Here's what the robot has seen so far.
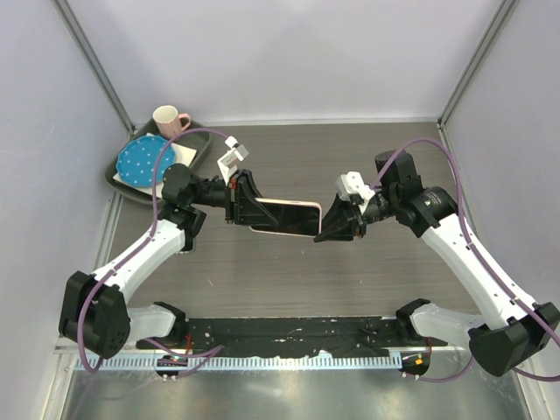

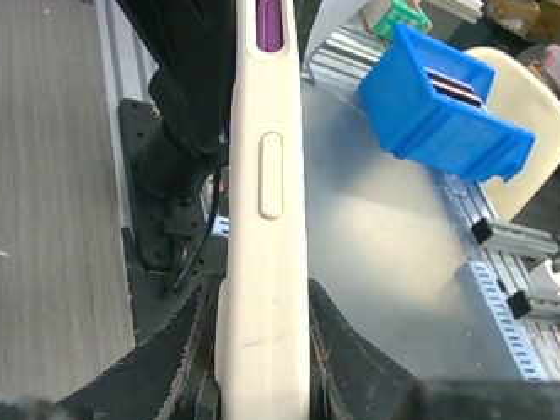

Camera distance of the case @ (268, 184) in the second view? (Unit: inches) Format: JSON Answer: {"result_in": 4.0}
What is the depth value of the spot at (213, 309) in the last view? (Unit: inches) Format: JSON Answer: {"result_in": 4.6}
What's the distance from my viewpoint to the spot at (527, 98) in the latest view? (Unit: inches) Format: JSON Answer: {"result_in": 59.5}
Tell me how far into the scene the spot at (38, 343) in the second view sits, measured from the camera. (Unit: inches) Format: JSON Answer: {"result_in": 17.8}
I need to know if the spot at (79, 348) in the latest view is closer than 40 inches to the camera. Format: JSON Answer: {"result": true}
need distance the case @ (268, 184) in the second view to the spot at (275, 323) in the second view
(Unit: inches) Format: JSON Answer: {"result_in": 0.9}
